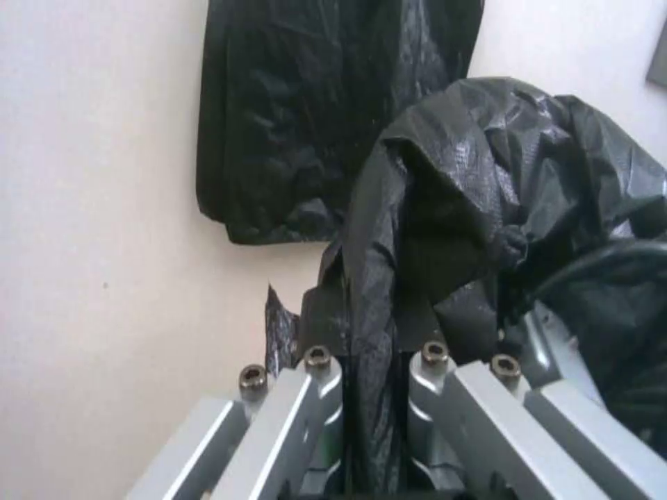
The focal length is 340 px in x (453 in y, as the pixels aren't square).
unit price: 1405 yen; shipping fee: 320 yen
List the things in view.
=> Gripper, crumpled plastic bag, folded plastic bag, pale surface
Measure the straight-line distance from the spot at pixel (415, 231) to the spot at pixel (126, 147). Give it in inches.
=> 14
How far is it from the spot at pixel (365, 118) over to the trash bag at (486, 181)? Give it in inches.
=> 12
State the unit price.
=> The unit price is 1405 yen.
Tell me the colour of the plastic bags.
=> The plastic bags are black.
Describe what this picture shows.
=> A robot gripper with metal fingers holds crumpled plastic above a pale surface, with a folded sheet of similar plastic lying nearby.
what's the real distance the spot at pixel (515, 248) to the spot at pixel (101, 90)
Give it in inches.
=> 16
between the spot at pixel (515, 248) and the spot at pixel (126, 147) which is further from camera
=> spot at pixel (126, 147)
